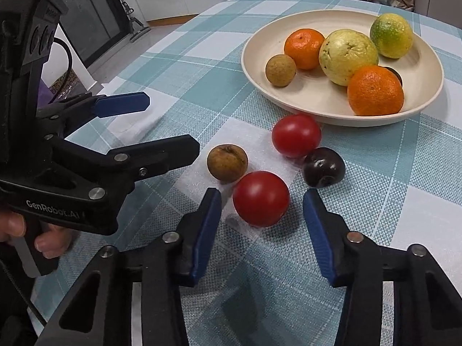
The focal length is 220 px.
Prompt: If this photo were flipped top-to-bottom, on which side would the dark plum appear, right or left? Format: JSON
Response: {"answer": "right"}

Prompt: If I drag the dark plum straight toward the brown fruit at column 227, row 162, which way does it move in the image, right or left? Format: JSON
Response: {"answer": "left"}

